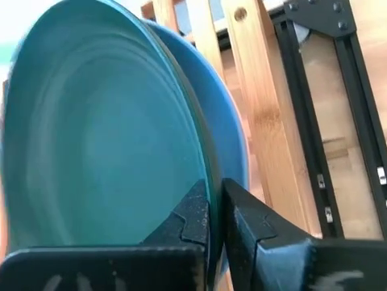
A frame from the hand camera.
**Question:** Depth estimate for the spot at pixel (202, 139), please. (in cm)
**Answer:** Approx. 8.9 cm

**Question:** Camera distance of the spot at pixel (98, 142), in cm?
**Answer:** Approx. 16.9 cm

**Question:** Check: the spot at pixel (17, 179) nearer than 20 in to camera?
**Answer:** Yes

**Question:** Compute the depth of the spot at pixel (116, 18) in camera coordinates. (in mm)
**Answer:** Approx. 129 mm

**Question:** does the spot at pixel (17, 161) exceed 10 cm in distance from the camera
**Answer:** Yes

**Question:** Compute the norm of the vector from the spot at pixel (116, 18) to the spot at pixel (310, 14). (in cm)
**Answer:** Approx. 25.1 cm

